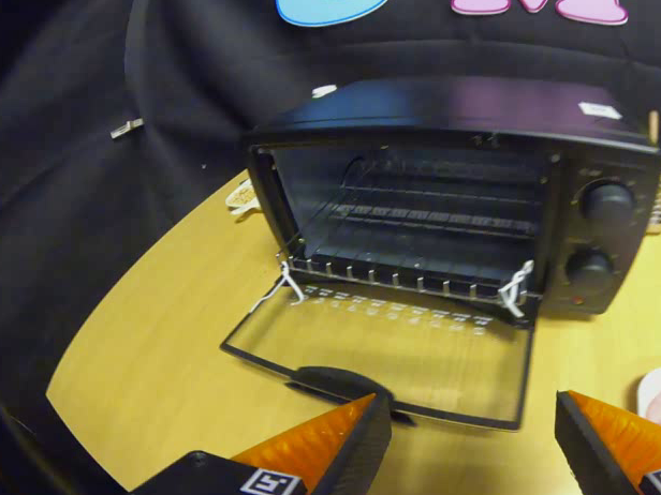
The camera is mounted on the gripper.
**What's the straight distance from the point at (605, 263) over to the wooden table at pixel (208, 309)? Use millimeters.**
430 mm

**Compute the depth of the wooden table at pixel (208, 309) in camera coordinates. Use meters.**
0.425 m

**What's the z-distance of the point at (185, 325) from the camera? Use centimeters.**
41.3 cm

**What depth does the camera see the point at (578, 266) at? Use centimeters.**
21.1 cm

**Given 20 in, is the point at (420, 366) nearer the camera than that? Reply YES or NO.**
YES

